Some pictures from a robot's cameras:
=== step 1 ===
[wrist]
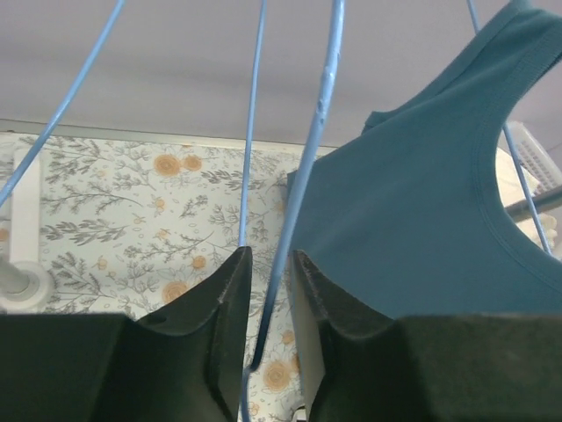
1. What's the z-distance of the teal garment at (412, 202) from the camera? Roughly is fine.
approx. 36 centimetres
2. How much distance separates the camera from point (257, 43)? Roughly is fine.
approx. 43 centimetres
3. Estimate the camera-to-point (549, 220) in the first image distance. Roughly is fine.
approx. 71 centimetres
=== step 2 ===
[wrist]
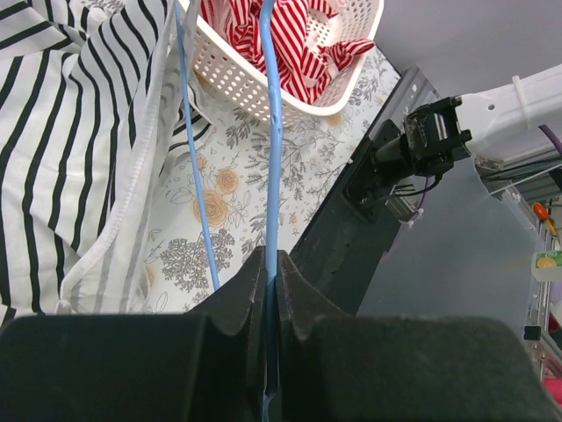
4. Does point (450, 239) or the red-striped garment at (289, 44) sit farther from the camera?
point (450, 239)
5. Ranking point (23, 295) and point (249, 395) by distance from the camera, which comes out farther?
point (23, 295)
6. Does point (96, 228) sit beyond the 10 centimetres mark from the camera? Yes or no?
yes
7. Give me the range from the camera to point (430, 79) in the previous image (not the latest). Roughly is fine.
approx. 55 centimetres
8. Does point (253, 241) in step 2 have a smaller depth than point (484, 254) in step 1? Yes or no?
no
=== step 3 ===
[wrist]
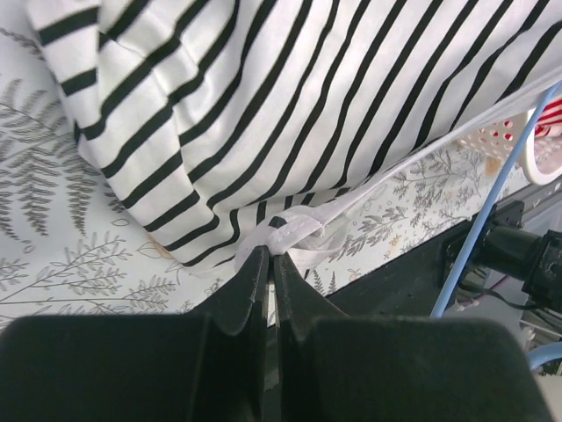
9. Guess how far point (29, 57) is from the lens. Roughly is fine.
approx. 16 centimetres
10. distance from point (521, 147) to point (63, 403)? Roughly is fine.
approx. 30 centimetres
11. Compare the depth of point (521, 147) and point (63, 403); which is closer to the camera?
point (63, 403)
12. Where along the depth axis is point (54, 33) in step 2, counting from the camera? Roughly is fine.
approx. 31 centimetres
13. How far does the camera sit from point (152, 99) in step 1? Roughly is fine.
approx. 51 centimetres
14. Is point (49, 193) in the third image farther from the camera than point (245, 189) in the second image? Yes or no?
no
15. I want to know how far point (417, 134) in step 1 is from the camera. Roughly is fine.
approx. 35 centimetres
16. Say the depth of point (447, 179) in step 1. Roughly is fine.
approx. 32 centimetres
